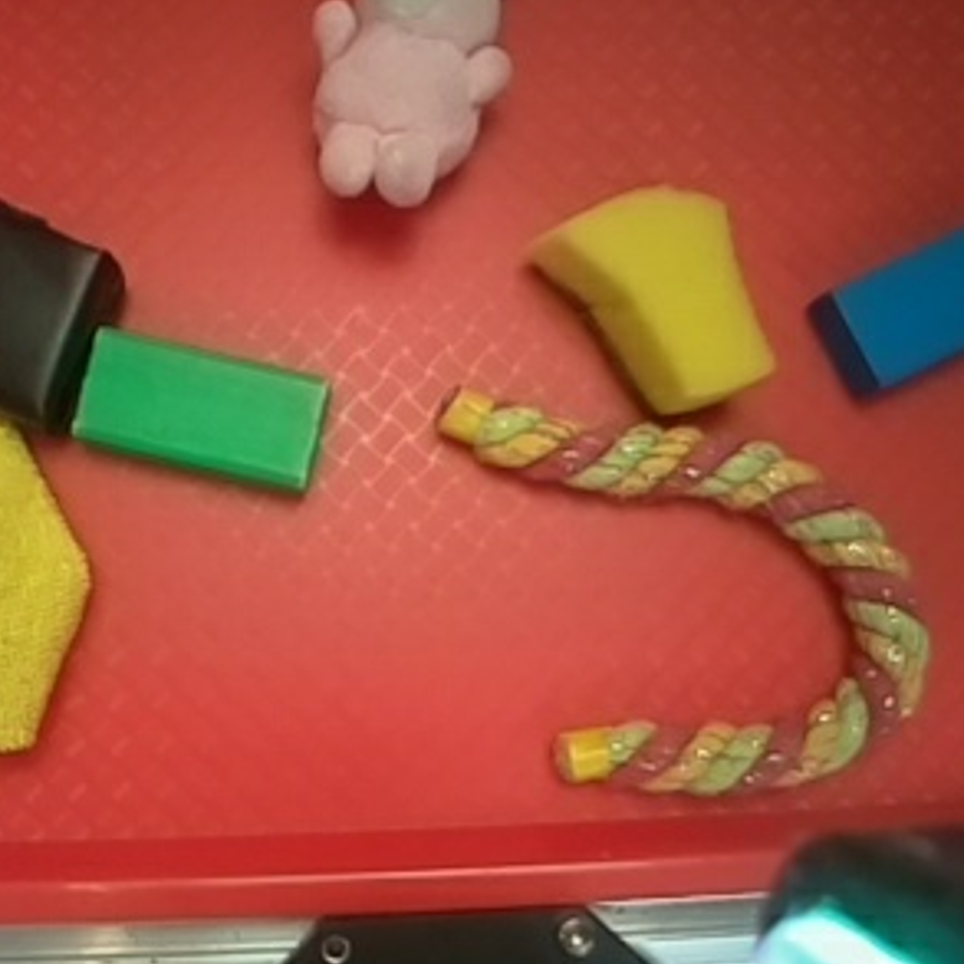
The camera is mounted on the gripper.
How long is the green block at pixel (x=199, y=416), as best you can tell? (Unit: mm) around 60 millimetres
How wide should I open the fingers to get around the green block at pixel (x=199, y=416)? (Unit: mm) Around 30 millimetres, I'd say.
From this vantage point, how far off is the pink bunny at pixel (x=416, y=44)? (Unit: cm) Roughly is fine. The pink bunny at pixel (x=416, y=44) sits about 26 centimetres away.
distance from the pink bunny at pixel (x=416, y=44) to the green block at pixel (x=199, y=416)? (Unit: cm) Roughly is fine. About 11 centimetres, straight-line.
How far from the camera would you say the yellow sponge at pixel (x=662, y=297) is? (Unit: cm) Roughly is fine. The camera is 26 centimetres from the yellow sponge at pixel (x=662, y=297).
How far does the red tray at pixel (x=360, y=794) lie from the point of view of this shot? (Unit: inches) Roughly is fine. Close to 11 inches.
